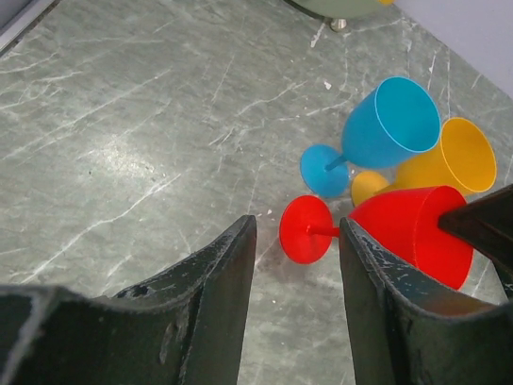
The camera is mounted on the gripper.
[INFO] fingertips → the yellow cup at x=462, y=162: 13 inches.
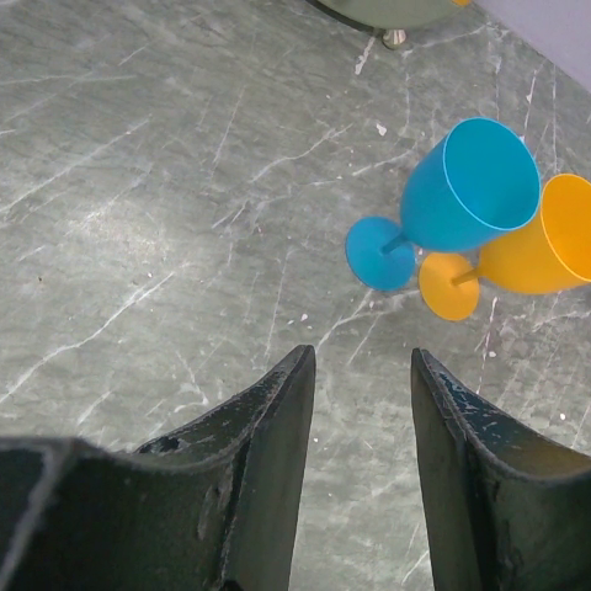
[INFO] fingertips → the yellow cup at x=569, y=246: 12 inches.
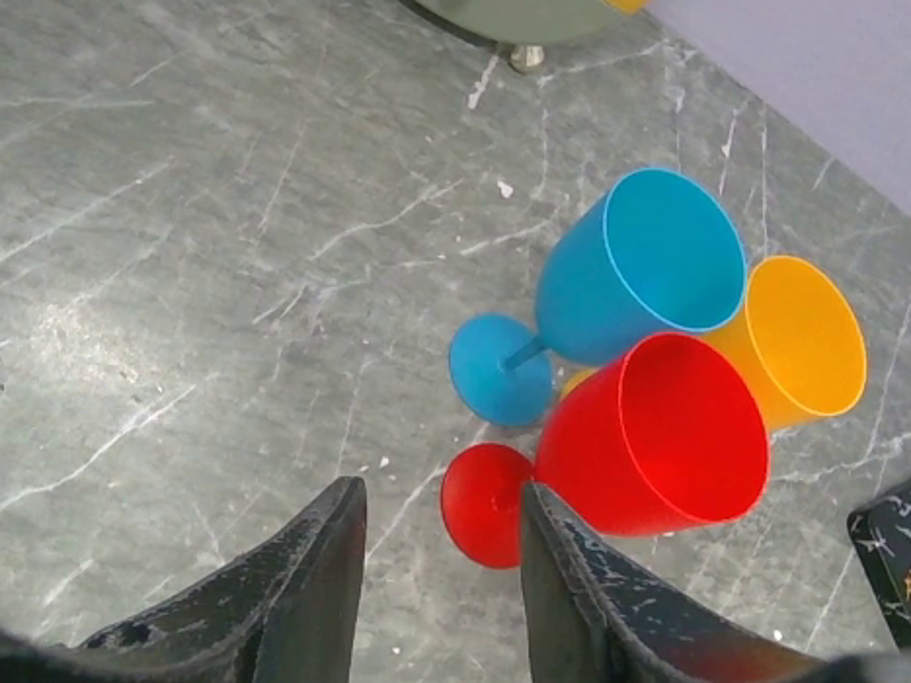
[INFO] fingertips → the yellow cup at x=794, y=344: 13 inches.
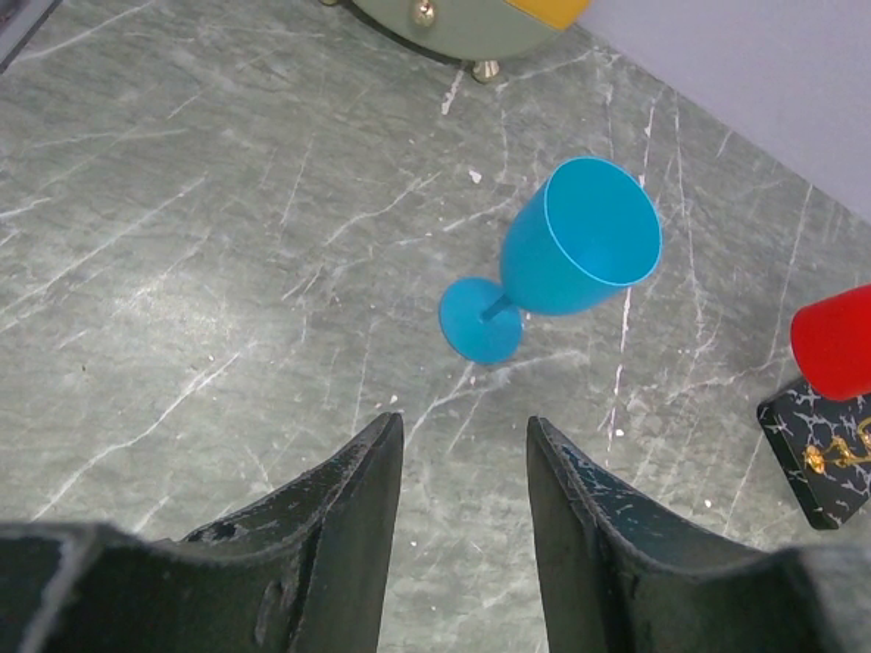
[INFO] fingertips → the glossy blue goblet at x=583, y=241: 11 inches.
